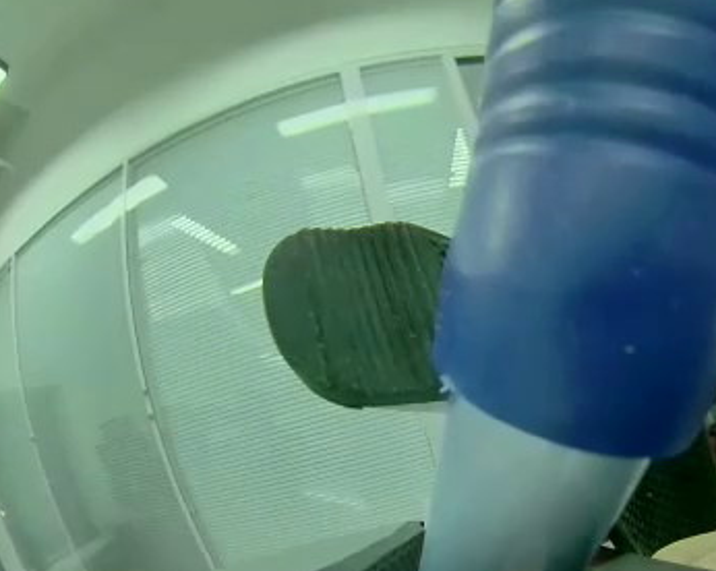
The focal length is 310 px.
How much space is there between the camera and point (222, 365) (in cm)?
132.5

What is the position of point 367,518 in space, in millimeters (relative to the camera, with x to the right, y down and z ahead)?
(-14, 949, 1075)

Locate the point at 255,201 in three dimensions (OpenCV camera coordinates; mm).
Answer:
(-451, -372, 1445)

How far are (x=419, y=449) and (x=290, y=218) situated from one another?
1097 mm

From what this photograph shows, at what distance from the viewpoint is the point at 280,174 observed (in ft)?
4.758

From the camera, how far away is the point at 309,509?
3.708 feet

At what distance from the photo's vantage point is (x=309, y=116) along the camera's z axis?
1.492 metres

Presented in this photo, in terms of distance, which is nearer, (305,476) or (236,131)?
(305,476)

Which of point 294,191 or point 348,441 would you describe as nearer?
point 348,441

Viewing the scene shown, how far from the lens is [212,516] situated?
120.9 centimetres

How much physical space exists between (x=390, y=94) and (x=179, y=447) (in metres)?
1.856

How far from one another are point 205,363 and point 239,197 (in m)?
0.728

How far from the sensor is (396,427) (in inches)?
44.66

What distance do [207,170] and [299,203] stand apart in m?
0.530

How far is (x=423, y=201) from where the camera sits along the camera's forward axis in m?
1.290

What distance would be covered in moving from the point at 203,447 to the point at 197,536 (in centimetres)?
47.9

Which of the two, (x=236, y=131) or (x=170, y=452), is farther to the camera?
(x=236, y=131)

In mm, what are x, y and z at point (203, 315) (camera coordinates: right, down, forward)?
(-676, 107, 1386)

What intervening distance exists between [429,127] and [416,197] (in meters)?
0.353

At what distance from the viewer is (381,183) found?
1.336 meters

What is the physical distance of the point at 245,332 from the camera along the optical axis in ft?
4.373
